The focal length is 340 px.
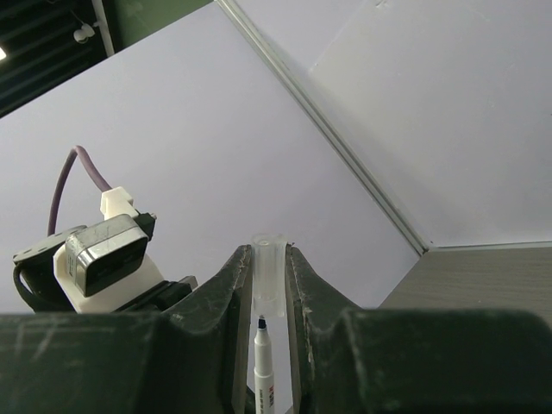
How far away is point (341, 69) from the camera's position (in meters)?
0.791

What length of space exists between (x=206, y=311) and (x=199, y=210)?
2.559ft

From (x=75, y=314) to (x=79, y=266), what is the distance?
183mm

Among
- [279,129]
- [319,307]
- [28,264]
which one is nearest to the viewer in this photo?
[319,307]

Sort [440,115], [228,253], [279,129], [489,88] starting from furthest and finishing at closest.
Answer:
1. [279,129]
2. [228,253]
3. [440,115]
4. [489,88]

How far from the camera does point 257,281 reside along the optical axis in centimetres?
14.9

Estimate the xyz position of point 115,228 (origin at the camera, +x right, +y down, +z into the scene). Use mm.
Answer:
(-94, 10, 204)

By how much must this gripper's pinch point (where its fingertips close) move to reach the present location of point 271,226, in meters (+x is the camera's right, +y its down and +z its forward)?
(0.002, 0.022, 0.737)

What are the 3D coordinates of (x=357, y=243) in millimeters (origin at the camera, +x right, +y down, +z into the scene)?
(241, 92, 949)

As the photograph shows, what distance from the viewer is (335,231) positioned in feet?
3.071

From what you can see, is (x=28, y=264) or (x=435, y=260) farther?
(x=435, y=260)

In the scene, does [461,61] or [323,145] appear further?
[323,145]

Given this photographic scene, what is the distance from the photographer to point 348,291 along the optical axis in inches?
36.04

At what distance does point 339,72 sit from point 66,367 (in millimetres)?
866

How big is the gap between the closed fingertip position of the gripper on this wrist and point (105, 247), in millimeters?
103

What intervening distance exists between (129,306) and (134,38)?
6.235 feet

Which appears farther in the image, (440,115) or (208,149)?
(208,149)

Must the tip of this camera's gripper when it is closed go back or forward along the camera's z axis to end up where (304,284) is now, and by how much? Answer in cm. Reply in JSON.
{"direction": "back", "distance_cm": 5.3}

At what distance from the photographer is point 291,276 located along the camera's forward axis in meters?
0.105

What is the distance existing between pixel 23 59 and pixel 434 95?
1.946 meters

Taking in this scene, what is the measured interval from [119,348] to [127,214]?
200 mm

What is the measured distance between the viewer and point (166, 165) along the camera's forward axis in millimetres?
832

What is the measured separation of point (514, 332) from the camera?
32 mm

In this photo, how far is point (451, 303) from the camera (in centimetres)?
69.6

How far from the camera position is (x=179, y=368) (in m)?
0.045

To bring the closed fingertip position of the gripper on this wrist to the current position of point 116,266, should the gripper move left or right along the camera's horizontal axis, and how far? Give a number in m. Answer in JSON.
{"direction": "left", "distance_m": 0.093}

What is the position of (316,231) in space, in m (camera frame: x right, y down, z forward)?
(0.121, 0.056, 0.920)
